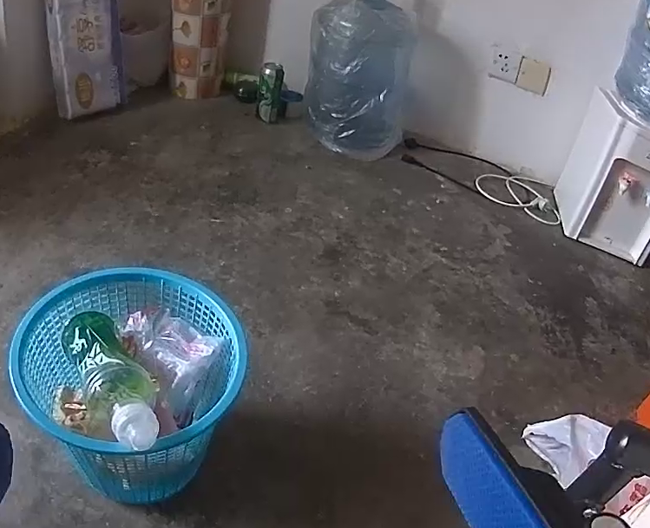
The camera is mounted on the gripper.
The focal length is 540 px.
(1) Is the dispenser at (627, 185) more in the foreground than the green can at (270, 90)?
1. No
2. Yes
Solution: 2
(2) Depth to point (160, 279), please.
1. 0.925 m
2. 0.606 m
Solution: 2
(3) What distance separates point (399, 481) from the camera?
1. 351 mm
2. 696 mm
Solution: 2
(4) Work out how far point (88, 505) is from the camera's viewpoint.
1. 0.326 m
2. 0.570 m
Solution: 2
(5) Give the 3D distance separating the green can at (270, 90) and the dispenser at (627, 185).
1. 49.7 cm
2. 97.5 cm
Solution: 2
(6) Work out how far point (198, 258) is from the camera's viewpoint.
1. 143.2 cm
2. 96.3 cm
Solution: 2
